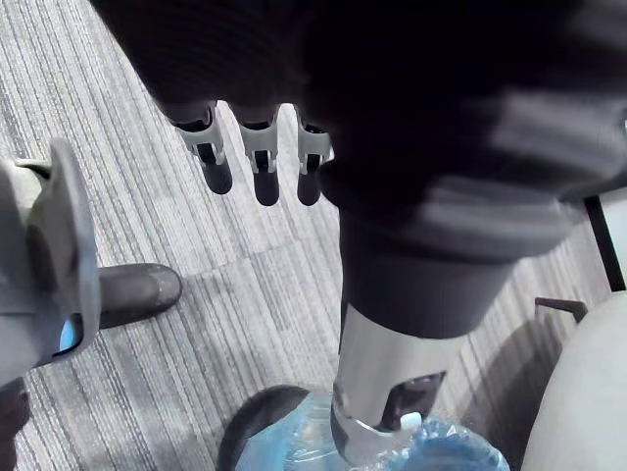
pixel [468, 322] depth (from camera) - 7.5 centimetres
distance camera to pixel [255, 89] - 6.4 centimetres
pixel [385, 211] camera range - 5.8 centimetres
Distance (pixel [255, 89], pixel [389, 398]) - 9.5 centimetres
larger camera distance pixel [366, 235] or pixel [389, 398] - pixel [389, 398]
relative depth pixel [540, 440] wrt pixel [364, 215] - 39.5 centimetres
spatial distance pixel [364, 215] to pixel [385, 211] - 0.5 centimetres
